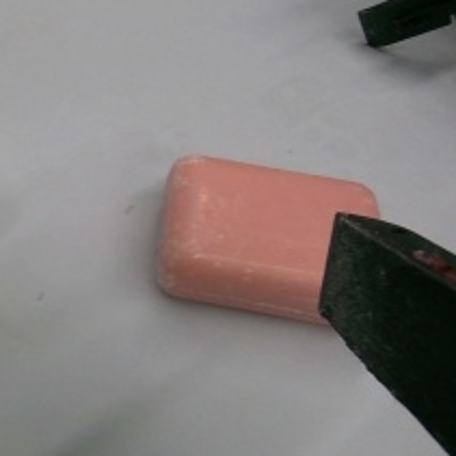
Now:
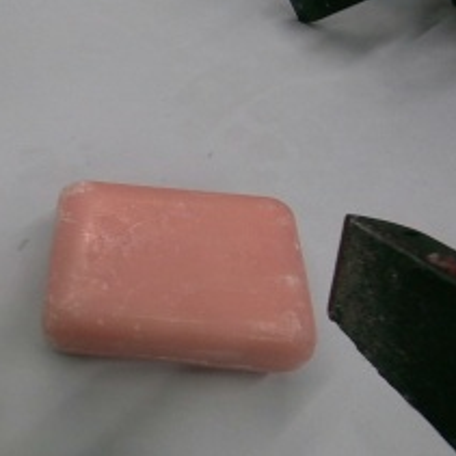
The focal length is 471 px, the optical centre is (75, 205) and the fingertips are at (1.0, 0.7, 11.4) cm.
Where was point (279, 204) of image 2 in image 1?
[364, 188]
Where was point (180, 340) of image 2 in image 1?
[283, 285]
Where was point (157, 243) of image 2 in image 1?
[262, 208]
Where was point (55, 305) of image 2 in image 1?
[178, 248]
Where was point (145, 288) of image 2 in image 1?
[255, 241]
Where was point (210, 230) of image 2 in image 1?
[307, 202]
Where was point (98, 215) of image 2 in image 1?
[211, 181]
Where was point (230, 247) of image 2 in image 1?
[324, 216]
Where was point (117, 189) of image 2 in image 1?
[226, 163]
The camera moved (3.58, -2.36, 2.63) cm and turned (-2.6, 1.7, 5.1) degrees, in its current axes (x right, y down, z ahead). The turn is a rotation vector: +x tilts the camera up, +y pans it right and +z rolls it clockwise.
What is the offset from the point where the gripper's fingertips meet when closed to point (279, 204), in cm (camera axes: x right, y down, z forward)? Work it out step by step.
Match in image 1: (364, 188)
Lens distortion: small
With the camera's turn undone = (364, 188) rotated by (2.6, -1.7, -5.1) degrees = (343, 142)
Shift in x = 343 − 279 = 64 px
Pixels from centre = 343 − 75 = 268 px
Depth = (focal length × move right − pixels from centre × move ahead) ÷ shift = (471 × 3.58 − 268 × 2.63) ÷ 64 = (1686.18 − 704.84) ÷ 64 = 981.34 ÷ 64 = 15.3 cm
Right of the camera = (x − centre x) × depth ÷ focal length = (279 − 75) × 15.3 ÷ 471 = 6.6 cm
Down from the camera = (y − centre y) × depth ÷ focal length = (204 − 205) × 15.3 ÷ 471 = 0.0 cm
Offset = (right, down, depth) − fingertips = (6.6, 0.0, 15.3) − (1.0, 0.7, 11.4) = (5.6, -0.7, 3.9) cm
If I closed now, would that point be between the fingertips? no
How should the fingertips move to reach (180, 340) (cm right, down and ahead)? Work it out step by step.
Match in image 1: (283, 285)
Lens distortion: small
With the camera's turn undone = (283, 285) rotated by (2.6, -1.7, -5.1) degrees = (271, 245)
Shift in y = 245 − 340 = -95 px
Pixels from centre = 245 − 205 = 40 px
Depth = (focal length × move down − pixels from centre × move ahead) ÷ shift = (471 × (-2.36) − 40 × 2.63) ÷ (-95) = (-1111.56 − 105.2) ÷ (-95) = -1216.76 ÷ (-95) = 12.8 cm
Right of the camera = (x − centre x) × depth ÷ focal length = (180 − 75) × 12.8 ÷ 471 = 2.9 cm
Down from the camera = (y − centre y) × depth ÷ focal length = (340 − 205) × 12.8 ÷ 471 = 3.7 cm
Offset = (right, down, depth) − fingertips = (2.9, 3.7, 12.8) − (1.0, 0.7, 11.4) = (1.9, 3.0, 1.4) cm
If I closed now, would that point be between the fingertips? no
